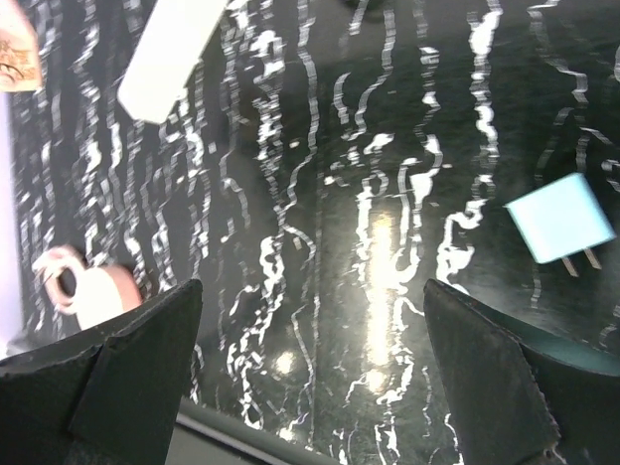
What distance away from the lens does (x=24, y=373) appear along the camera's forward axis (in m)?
0.065

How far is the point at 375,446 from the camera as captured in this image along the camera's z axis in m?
0.333

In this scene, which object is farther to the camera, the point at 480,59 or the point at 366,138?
the point at 366,138

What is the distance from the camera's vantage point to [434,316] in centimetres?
13.5

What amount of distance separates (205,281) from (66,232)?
0.290m

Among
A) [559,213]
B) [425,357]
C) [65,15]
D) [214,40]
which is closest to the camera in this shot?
[559,213]

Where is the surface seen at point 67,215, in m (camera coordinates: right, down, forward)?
(-0.354, -0.025, 0.568)

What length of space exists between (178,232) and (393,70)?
287 millimetres

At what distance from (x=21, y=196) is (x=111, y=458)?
708mm

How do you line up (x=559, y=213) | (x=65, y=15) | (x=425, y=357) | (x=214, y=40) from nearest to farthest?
(x=559, y=213) → (x=425, y=357) → (x=214, y=40) → (x=65, y=15)

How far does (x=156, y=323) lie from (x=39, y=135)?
2.070 ft

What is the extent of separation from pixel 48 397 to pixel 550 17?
31.3cm

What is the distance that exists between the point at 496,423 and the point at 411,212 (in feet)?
0.732

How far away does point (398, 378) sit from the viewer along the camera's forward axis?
0.317 metres

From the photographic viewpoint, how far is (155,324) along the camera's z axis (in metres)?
0.107

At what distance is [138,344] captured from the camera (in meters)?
0.097

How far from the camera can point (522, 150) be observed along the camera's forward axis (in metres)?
0.258

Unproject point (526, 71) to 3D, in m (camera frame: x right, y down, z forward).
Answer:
(0.143, -0.107, 0.254)

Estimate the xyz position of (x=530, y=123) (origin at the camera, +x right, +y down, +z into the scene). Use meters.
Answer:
(0.146, -0.072, 0.255)

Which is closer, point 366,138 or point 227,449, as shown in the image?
point 366,138

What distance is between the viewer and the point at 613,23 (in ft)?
0.749

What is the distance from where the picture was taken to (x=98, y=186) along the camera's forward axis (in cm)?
52.0

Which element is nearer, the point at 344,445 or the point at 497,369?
the point at 497,369
